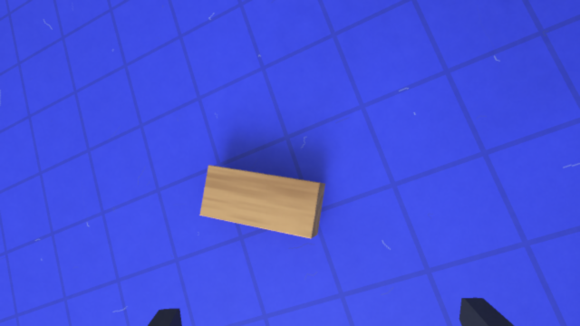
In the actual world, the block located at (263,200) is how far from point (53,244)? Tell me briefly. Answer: Roughly 17.6 cm.
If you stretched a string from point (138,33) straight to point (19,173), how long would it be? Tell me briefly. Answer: approx 14.6 cm
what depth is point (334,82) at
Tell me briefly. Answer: Around 19.5 cm.
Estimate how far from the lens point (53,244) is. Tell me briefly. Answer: Close to 24.3 cm.
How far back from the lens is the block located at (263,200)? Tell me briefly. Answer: The block located at (263,200) sits about 18.2 cm away.
